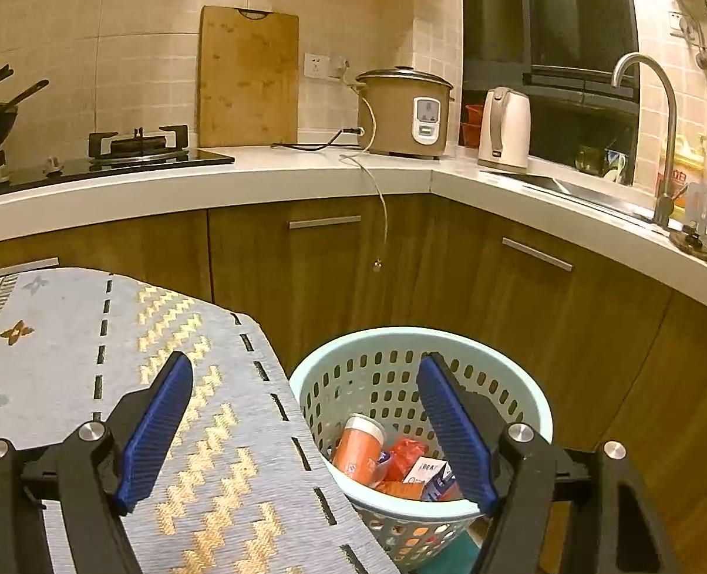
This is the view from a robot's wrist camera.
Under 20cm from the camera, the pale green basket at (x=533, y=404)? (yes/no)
No.
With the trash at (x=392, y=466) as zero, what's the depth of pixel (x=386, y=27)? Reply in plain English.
Pixel (x=386, y=27) is 59.8cm farther back.
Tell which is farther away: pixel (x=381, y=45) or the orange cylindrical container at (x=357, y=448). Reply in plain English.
Pixel (x=381, y=45) sits farther back.
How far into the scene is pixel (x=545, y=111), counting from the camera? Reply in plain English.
99.6cm, roughly.
